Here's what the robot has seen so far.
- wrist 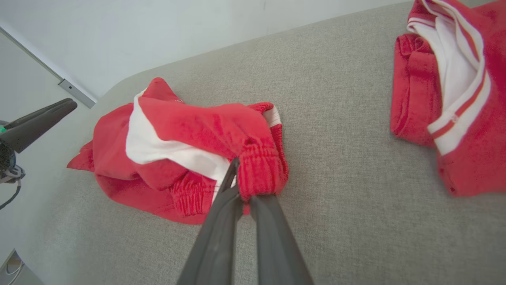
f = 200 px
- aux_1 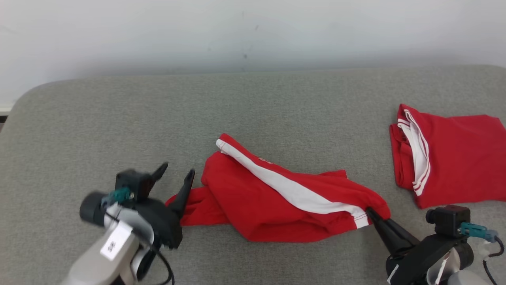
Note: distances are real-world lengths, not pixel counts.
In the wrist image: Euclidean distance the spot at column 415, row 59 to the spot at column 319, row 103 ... 7.8 cm
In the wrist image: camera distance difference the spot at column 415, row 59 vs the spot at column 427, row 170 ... 2.6 cm
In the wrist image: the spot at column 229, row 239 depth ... 6.1 cm
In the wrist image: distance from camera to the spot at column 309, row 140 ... 16.1 cm
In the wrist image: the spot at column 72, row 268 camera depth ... 20.7 cm
